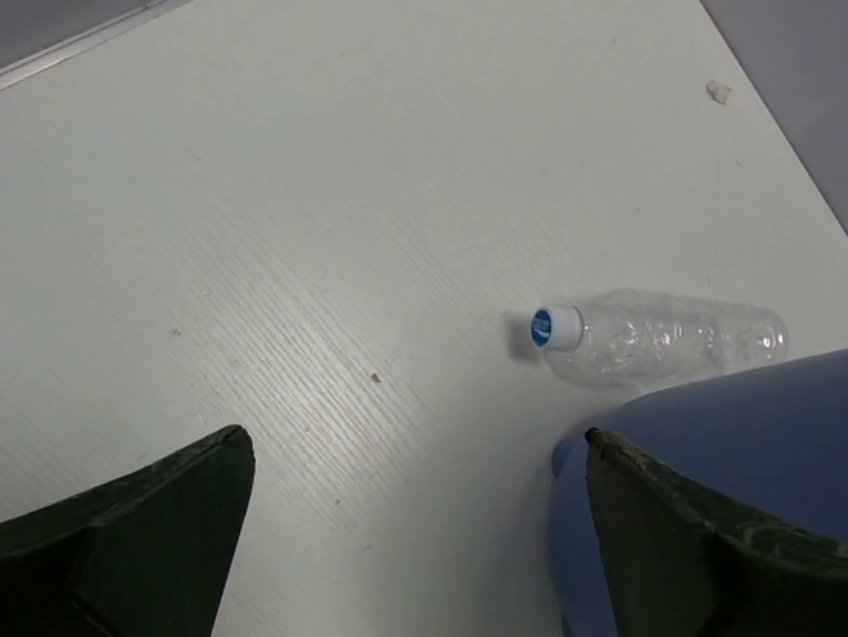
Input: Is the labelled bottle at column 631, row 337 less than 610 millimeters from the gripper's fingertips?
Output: Yes.
